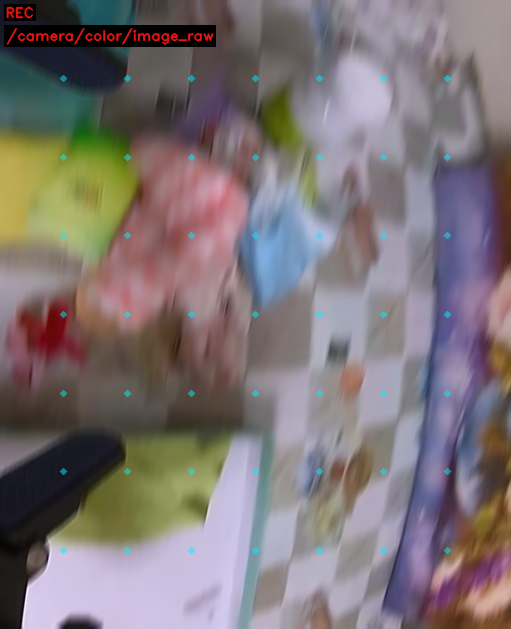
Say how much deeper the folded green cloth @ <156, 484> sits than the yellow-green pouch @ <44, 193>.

About 84 millimetres

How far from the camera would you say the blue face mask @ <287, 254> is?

About 266 millimetres

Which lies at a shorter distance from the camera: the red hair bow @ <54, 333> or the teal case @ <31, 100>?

The teal case

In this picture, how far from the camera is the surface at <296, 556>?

About 349 millimetres

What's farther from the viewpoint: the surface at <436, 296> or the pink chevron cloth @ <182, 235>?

The surface at <436, 296>

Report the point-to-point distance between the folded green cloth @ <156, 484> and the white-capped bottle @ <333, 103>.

About 279 millimetres

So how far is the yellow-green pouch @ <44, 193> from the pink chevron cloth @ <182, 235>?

About 76 millimetres

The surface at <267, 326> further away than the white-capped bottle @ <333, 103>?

Yes

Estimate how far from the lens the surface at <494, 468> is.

About 369 millimetres

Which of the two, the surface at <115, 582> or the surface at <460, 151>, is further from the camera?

The surface at <460, 151>

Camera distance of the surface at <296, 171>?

About 239 millimetres

